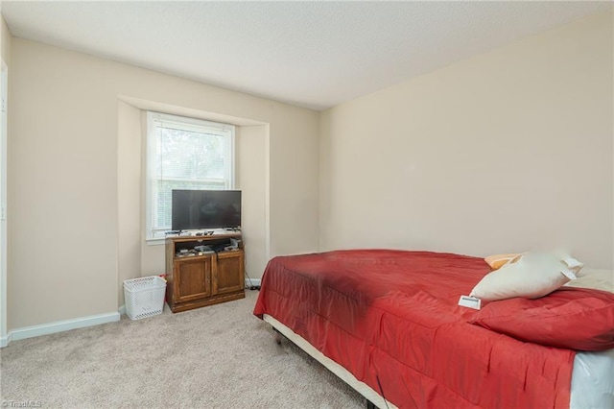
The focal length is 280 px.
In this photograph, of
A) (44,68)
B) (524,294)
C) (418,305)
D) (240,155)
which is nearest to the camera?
(524,294)

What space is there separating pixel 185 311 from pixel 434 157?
125 inches

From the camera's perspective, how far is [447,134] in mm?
2875

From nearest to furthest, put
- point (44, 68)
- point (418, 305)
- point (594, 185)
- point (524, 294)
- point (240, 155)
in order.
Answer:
point (524, 294), point (418, 305), point (594, 185), point (44, 68), point (240, 155)

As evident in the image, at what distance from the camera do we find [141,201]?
3.40 m

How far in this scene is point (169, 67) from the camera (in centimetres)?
296

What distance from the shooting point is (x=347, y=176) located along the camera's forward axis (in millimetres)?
3971

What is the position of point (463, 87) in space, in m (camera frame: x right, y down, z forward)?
(1.52, -1.13, 2.74)

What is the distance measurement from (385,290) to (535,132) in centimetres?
192

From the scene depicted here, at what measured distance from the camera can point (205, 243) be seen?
12.1 feet

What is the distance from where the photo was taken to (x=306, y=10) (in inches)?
80.3

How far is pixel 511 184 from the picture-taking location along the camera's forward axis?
7.99 ft

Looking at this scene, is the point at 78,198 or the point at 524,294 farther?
the point at 78,198

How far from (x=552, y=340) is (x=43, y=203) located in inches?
140

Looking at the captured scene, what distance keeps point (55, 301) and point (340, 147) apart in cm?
359

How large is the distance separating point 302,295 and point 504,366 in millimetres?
1266

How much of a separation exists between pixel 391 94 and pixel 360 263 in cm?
218

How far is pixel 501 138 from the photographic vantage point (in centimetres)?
250

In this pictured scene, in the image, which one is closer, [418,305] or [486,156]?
[418,305]

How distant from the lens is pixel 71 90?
2631 millimetres

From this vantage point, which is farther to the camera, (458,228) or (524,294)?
(458,228)

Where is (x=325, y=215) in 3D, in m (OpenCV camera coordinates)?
(0.29, 0.17, 4.33)

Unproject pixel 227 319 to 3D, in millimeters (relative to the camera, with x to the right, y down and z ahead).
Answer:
(-814, 1179, 2904)
